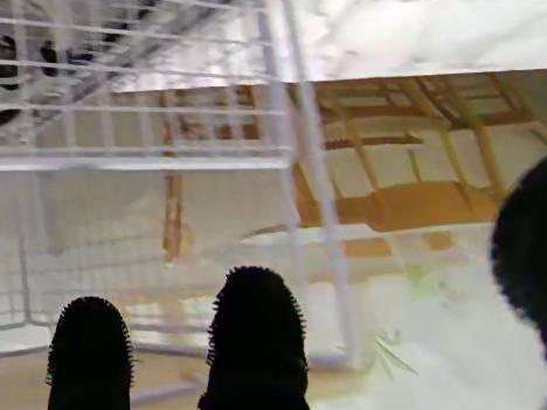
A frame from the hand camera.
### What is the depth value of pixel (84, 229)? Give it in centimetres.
Roughly 66 centimetres.

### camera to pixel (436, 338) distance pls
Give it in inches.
Maybe 31 inches.

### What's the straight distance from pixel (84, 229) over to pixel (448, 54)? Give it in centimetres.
They're about 37 centimetres apart.

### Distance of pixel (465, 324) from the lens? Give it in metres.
0.81 metres from the camera.

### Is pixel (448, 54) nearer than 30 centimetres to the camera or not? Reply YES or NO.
NO

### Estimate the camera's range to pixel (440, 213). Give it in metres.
Somewhere near 0.86 metres.

